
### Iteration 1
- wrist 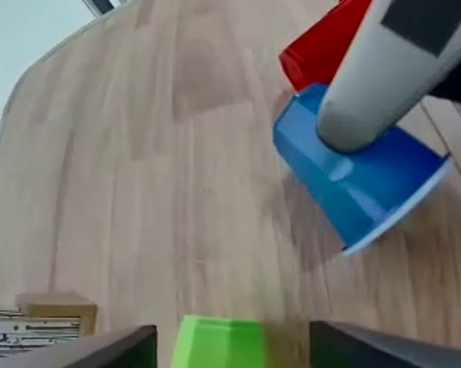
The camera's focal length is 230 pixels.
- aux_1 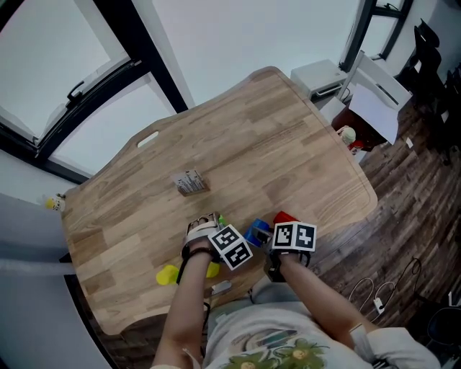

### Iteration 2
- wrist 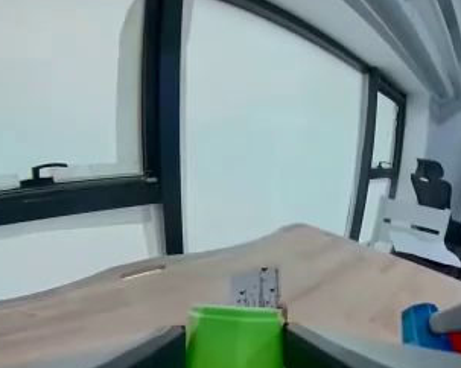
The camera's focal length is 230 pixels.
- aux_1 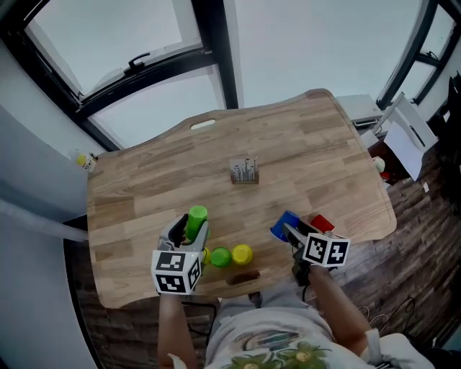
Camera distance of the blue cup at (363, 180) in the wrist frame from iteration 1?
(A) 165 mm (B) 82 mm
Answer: B
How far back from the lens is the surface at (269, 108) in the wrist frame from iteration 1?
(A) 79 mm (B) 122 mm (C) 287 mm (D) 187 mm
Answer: D
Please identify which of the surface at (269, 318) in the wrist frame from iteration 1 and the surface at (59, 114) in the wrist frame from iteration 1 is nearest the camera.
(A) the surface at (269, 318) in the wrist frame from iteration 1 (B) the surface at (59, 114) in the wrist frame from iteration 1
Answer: A
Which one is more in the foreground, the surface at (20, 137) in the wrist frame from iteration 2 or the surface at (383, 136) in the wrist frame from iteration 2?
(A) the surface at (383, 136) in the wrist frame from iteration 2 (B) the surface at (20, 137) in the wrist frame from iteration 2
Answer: B
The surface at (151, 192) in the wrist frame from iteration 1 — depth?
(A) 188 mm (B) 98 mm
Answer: A
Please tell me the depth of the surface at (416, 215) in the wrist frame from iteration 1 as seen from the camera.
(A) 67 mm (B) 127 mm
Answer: B
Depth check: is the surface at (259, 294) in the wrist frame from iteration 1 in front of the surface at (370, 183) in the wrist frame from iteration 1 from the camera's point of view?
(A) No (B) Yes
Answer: A
